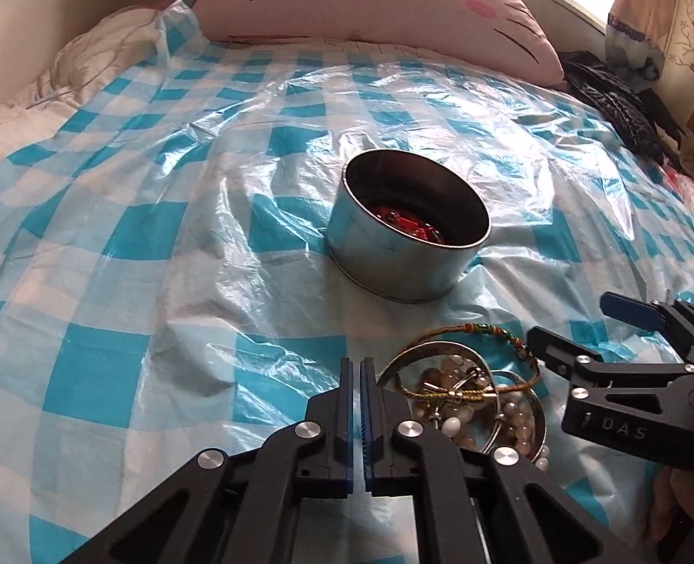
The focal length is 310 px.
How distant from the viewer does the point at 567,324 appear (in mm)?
184

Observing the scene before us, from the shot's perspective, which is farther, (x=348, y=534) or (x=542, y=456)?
(x=542, y=456)

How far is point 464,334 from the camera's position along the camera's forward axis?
0.169 meters

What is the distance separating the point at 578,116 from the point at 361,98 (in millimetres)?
609

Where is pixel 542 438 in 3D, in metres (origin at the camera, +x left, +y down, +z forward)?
(-0.095, 0.075, 0.115)

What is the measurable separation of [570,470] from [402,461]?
0.117 m

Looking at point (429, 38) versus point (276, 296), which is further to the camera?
point (429, 38)

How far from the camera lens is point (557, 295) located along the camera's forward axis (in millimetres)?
198

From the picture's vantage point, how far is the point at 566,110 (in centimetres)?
56.5

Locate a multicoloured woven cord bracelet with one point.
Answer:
(498,344)

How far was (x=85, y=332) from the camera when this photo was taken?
0.411ft

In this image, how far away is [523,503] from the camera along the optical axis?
0.046 meters

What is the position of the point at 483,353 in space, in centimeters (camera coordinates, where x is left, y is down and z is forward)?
(-7.7, 4.0, 16.1)

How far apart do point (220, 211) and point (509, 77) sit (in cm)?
86.3

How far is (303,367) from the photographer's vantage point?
0.144m

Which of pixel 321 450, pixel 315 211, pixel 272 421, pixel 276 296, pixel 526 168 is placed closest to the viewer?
pixel 321 450

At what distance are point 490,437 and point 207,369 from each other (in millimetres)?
131

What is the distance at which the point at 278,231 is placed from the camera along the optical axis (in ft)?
0.639

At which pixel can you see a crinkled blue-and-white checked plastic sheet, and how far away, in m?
[161,274], 0.168 m
